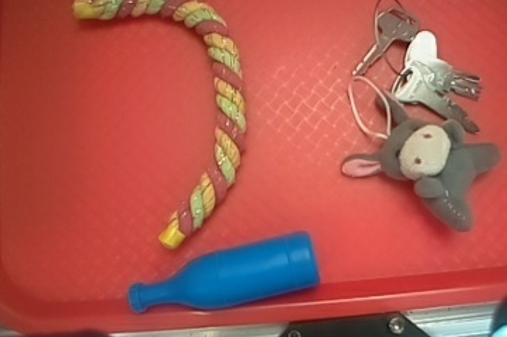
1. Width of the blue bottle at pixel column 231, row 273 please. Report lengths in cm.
Around 3.1 cm across.
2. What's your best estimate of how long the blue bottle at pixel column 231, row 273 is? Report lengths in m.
It's about 0.109 m long.
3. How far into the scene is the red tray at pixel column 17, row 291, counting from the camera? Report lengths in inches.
Looks like 10.6 in.
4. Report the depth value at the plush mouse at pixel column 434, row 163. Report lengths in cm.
Roughly 24.9 cm from the viewpoint.
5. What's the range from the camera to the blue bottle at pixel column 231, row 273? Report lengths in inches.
Maybe 9.9 in.
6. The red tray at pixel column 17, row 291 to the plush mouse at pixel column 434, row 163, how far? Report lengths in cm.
approx 25.6 cm
